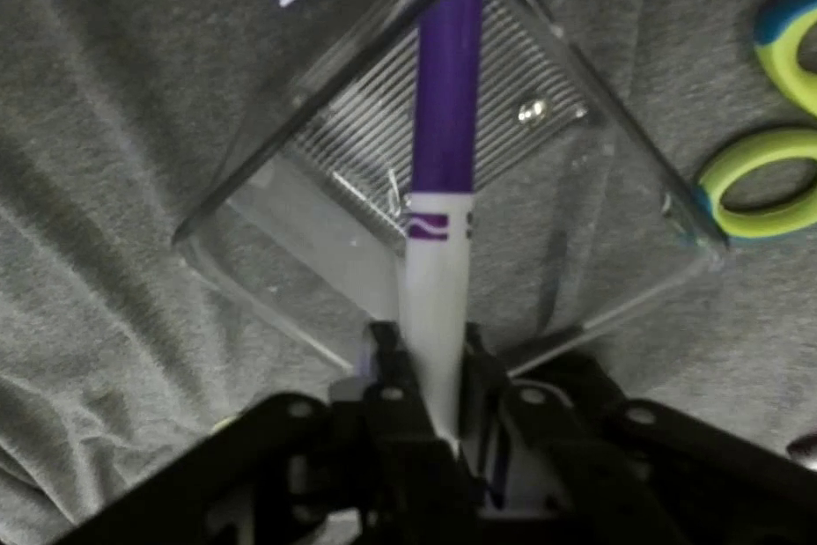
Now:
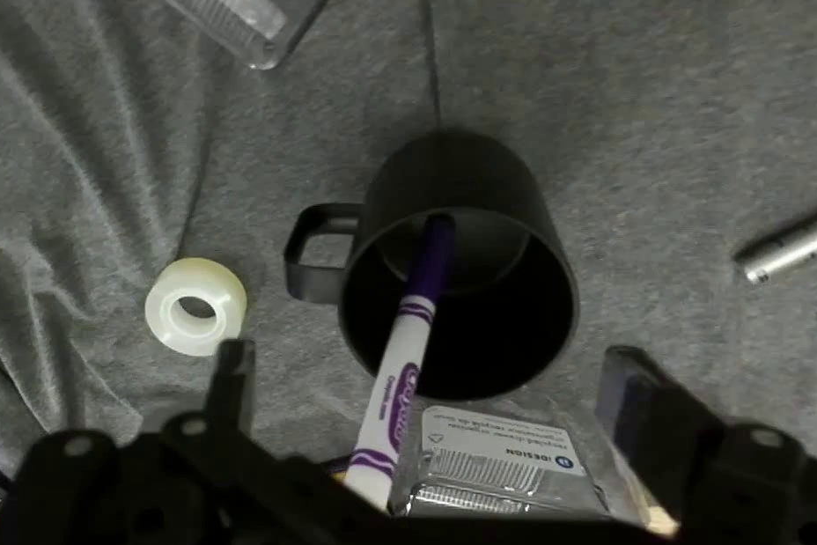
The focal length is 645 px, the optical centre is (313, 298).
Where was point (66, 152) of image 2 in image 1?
[127, 336]
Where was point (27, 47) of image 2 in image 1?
[88, 243]
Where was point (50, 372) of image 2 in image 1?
[92, 495]
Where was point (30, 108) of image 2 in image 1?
[86, 293]
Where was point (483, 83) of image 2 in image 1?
[594, 311]
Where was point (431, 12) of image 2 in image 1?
[557, 253]
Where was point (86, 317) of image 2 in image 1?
[131, 446]
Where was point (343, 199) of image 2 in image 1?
hidden
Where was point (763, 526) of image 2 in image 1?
on the gripper
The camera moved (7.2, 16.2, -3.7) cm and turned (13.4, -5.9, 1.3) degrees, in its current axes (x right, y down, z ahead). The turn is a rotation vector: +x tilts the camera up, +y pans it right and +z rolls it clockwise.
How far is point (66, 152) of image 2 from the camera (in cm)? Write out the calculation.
Same point in image 1: (127, 336)
Lens distortion: small
Corrected for the turn = (127, 336) rotated by (-13.4, 5.9, -1.3) degrees = (194, 493)
Shift in y = 493 - 152 = 341 px
Pixels from centre = 493 - 298 = 195 px
Depth = (focal length · move down - pixels from centre · move ahead) / shift = (645 · 16.2 - 195 · (-3.7)) / 341 = (10449 - (-721.5)) / 341 = 11170.5 / 341 = 32.8 cm
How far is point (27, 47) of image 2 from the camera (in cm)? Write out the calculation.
Same point in image 1: (88, 243)
Lens distortion: small
Corrected for the turn = (88, 243) rotated by (-13.4, 5.9, -1.3) degrees = (159, 398)
Shift in y = 398 - 47 = 351 px
Pixels from centre = 398 - 298 = 100 px
Depth = (focal length · move down - pixels from centre · move ahead) / shift = (645 · 16.2 - 100 · (-3.7)) / 351 = (10449 - (-370)) / 351 = 10819 / 351 = 30.8 cm
